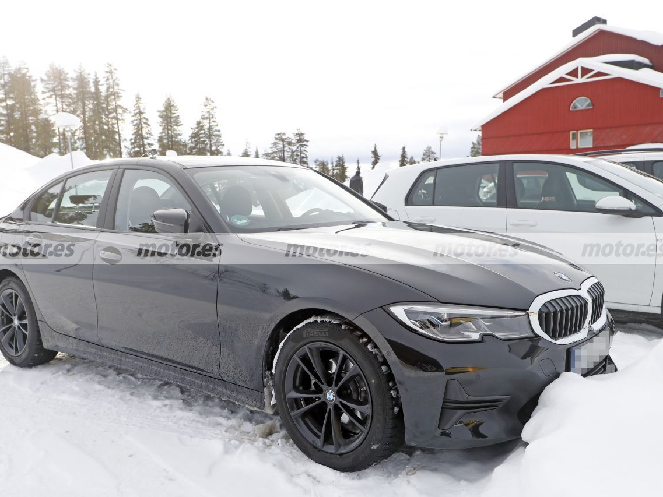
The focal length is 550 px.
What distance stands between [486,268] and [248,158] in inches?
84.7

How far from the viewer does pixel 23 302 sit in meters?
4.26

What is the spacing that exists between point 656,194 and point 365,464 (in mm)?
3760

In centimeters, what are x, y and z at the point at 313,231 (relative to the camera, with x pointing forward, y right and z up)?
(317, -10, 10)

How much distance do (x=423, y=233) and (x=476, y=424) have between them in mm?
1223

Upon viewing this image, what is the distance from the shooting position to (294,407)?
2747 millimetres

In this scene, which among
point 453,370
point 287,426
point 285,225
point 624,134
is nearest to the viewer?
point 453,370

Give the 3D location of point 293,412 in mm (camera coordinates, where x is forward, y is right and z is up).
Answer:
(2737, -192, -821)

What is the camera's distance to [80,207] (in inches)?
157

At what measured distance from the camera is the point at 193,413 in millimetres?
3345

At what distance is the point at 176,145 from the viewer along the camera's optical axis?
64269 mm

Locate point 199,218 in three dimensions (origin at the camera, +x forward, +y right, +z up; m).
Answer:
(3.15, -0.76, 0.17)

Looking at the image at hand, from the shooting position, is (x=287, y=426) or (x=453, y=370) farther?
(x=287, y=426)

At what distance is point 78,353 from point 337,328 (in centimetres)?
230

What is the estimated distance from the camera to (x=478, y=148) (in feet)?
260

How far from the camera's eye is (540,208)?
5.28m

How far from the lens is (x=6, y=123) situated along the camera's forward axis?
59.7m

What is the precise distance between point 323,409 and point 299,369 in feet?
0.83

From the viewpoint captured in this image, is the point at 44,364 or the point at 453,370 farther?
the point at 44,364

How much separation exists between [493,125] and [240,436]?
97.0 feet

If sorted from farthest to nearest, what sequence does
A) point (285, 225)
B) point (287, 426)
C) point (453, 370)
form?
point (285, 225)
point (287, 426)
point (453, 370)

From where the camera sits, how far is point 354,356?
97.0 inches

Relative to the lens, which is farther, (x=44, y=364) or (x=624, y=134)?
(x=624, y=134)
